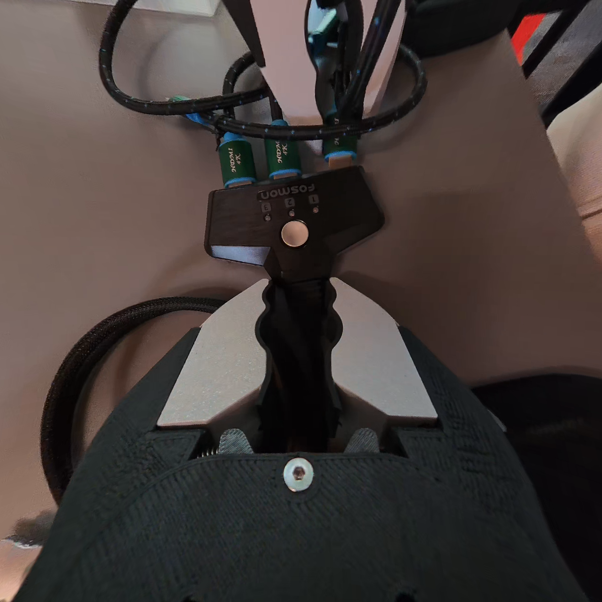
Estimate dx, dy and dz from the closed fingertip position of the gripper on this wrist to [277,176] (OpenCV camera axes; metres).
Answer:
(-0.013, -0.063, 0.004)

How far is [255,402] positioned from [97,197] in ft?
0.607

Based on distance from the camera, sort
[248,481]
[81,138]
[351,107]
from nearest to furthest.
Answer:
[248,481]
[351,107]
[81,138]

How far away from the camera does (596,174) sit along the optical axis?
164 millimetres

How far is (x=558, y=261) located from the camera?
0.484ft

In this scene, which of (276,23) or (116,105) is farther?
(116,105)

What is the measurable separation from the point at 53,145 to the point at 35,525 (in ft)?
0.756

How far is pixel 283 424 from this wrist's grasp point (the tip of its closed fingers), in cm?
7.6

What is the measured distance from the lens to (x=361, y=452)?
0.183 ft

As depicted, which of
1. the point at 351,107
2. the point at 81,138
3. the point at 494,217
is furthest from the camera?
the point at 81,138

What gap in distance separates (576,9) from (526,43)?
1055mm

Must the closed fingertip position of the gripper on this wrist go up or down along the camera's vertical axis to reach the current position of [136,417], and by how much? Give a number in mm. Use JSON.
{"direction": "down", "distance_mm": 39}

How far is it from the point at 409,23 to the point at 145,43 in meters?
0.196

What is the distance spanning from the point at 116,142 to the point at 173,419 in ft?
0.674

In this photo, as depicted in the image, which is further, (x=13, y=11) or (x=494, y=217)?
(x=13, y=11)

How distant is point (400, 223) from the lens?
15.6cm

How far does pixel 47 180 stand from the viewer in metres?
0.172

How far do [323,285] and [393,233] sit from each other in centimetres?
5.9

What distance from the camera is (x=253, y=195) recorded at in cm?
14.1

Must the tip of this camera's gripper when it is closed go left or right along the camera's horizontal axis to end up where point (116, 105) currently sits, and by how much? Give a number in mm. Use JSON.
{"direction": "left", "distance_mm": 134}

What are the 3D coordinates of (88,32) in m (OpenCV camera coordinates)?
(-0.169, -0.214, 0.201)

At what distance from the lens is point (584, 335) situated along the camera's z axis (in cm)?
13.8

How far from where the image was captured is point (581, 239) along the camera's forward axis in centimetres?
15.0

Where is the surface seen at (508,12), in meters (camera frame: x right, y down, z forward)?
(0.146, -0.204, 0.178)

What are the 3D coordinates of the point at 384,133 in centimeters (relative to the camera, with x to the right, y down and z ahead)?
(5.6, -11.3, 17.1)

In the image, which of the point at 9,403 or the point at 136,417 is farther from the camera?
the point at 9,403

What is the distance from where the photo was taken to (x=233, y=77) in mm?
166
